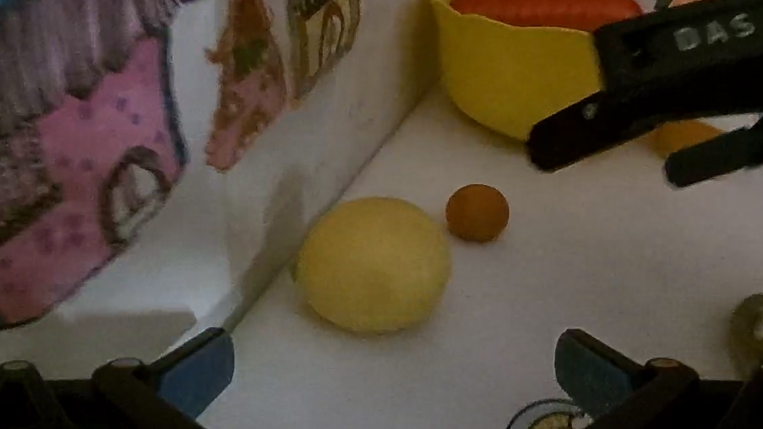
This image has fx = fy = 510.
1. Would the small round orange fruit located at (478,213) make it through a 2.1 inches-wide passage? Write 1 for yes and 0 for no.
1
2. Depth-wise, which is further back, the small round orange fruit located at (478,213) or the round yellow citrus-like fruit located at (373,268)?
Looks like the small round orange fruit.
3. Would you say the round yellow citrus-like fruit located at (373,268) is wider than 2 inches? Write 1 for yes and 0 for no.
1
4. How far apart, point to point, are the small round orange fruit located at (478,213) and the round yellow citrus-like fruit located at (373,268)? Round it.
Around 3 inches, point to point.
